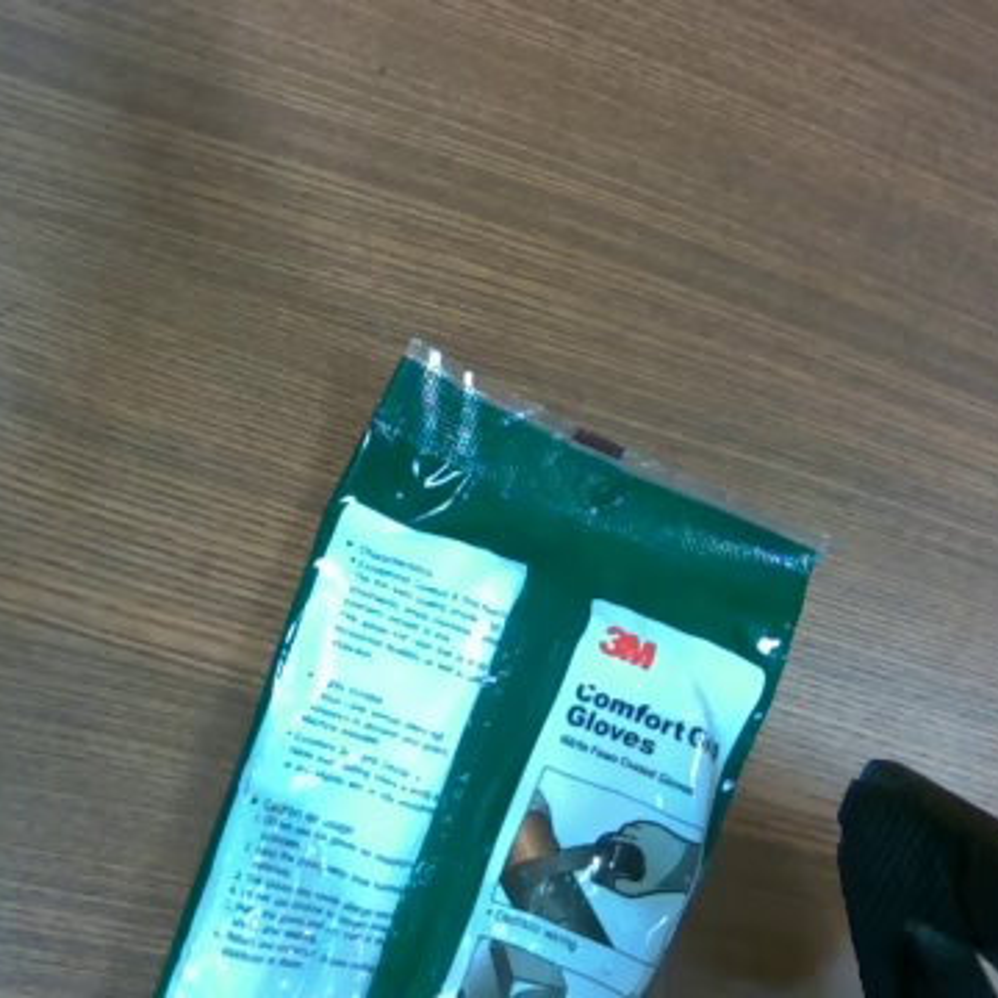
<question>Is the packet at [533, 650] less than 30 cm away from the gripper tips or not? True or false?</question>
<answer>True</answer>
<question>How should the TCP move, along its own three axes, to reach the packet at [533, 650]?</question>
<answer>Right 4.3 cm, then down 6.7 cm, then forward 12.5 cm</answer>
